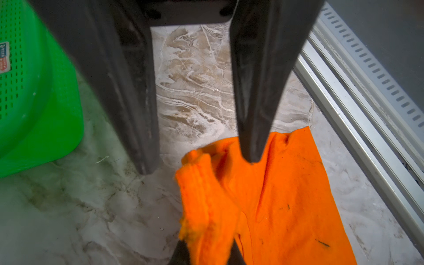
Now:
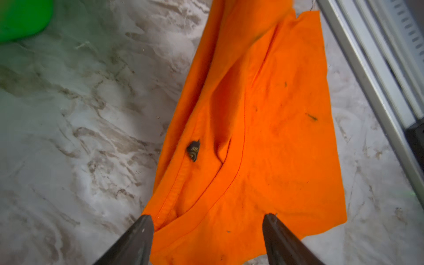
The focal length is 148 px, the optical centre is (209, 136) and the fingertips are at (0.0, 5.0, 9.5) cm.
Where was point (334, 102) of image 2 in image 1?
[346, 207]
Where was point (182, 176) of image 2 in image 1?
out of view
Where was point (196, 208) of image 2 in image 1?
out of view
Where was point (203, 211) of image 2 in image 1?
out of view
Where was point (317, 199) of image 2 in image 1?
out of view
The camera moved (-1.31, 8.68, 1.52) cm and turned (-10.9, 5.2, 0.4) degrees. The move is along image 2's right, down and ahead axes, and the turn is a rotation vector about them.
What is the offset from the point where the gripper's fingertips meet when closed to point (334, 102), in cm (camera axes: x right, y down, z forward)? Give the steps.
Same point in image 1: (346, 207)
Lens distortion: small, but non-square pixels can throw off triangulation
Depth by eye ≈ 20.1 cm
Right of the camera ≈ 16.9 cm
Down from the camera ≈ -4.3 cm
From the fingertips = (right, down, depth) − fingertips = (16.9, -4.3, 20.1) − (0.0, 5.0, 9.5) = (16.9, -9.3, 10.6) cm
Between the fingers? no
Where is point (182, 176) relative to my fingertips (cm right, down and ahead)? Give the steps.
Same point in image 1: out of view, so can't triangulate
Depth by eye ≈ 15.2 cm
Right of the camera ≈ -2.8 cm
Down from the camera ≈ 3.9 cm
From the fingertips = (right, down, depth) − fingertips = (-2.8, 3.9, 15.2) − (0.0, 5.0, 9.5) = (-2.8, -1.1, 5.7) cm
Between the fingers? no
